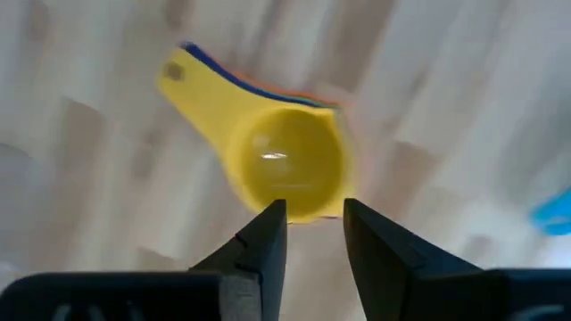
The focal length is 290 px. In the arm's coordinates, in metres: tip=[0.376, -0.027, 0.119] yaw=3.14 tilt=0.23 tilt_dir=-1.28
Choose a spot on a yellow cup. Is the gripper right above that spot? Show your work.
Yellow cup: at (270, 130)
Spot straight below the gripper: (315, 170)
Gap right in the image ≈ -0.029 m
Gap up in the image ≈ 0.027 m
Image right, in the arm's axes = (cos(yaw), sin(yaw)) = (cos(3.14), sin(3.14)) = (-1.000, 0.002)
Image up, in the arm's axes = (-sin(yaw), cos(yaw)) = (-0.002, -1.000)
Move = gap right * image right + gap up * image up = -0.029 * (-1.000, 0.002) + 0.027 * (-0.002, -1.000) = (0.029, -0.027) m
Target = tip + move = (0.376, -0.027) + (0.029, -0.027) = (0.405, -0.054) m
Distance to move = sqrt(0.029^2 + (-0.027)^2) = 0.040 m
Lined up (within 0.02 m)? 0.040 >= 0.02, so no
